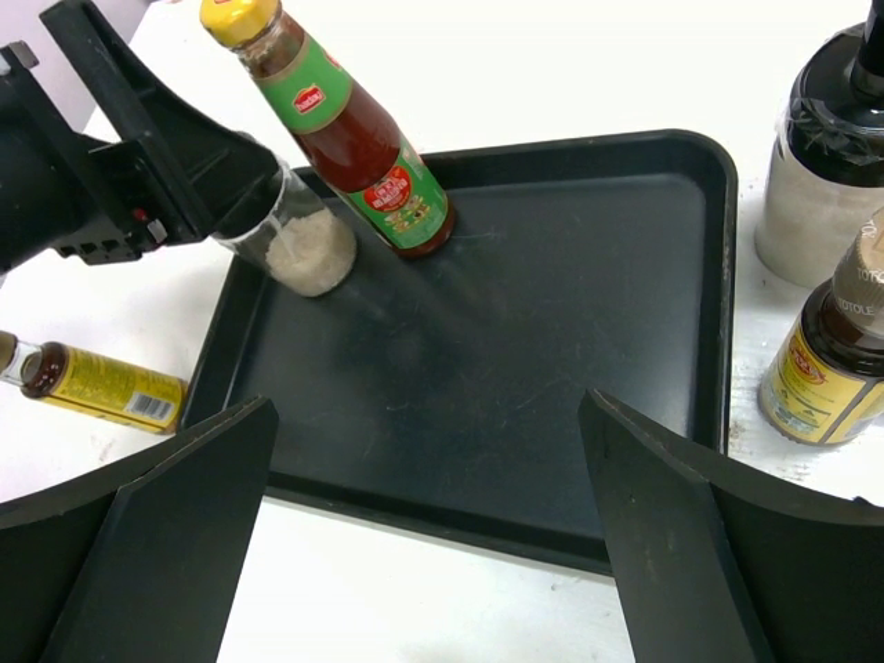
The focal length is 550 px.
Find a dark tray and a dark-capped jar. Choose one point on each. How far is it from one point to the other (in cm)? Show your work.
Dark tray: at (580, 346), depth: about 30.6 cm
Dark-capped jar: at (829, 166), depth: about 19.5 cm
Offset in the image plane: about 9.2 cm
Depth offset = 30.6 - 19.5 = 11.1 cm
Distance = sqrt(offset in the image plane^2 + depth offset^2) = sqrt(9.2^2 + 11.1^2) = 14.4 cm
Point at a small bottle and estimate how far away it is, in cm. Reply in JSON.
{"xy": [821, 368], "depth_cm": 17.6}
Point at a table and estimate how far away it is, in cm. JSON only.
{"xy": [413, 622], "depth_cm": 29.1}
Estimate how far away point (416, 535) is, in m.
0.308
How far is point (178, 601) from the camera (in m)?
0.095
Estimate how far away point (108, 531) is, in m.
0.076
